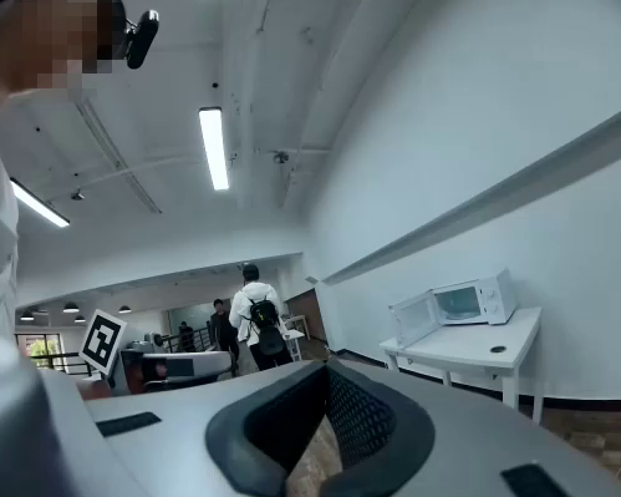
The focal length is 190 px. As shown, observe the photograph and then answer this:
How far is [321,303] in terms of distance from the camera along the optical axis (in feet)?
11.72

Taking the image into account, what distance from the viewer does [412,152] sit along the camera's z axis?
1284 millimetres

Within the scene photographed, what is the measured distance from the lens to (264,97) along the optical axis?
1.81 meters

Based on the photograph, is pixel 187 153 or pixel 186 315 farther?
pixel 186 315

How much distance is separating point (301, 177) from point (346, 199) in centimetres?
111.8

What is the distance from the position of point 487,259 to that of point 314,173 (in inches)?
106.50

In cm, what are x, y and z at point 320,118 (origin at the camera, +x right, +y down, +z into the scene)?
(9.1, -156.1, 206.0)

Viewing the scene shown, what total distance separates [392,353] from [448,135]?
146.1 cm

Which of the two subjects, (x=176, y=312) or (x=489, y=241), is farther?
(x=176, y=312)

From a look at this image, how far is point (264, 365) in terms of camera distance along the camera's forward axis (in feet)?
6.38

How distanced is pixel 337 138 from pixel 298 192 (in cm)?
137.8

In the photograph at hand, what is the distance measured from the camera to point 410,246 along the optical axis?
1634 mm

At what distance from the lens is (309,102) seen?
1.93 meters

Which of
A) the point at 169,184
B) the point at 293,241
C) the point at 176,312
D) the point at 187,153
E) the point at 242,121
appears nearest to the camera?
the point at 242,121

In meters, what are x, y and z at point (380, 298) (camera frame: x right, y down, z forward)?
(0.856, 0.609, 2.156)

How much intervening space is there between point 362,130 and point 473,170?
129.7 centimetres

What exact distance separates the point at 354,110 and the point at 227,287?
17.514ft

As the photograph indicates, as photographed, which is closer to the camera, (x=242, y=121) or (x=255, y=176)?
(x=242, y=121)

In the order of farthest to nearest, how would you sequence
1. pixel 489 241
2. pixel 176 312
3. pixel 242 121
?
pixel 176 312 → pixel 242 121 → pixel 489 241

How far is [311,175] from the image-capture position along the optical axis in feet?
10.10

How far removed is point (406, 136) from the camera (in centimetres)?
131.2

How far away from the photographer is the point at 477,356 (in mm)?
485

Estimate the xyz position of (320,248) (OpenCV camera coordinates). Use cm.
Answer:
(17.6, -0.2, 336.2)
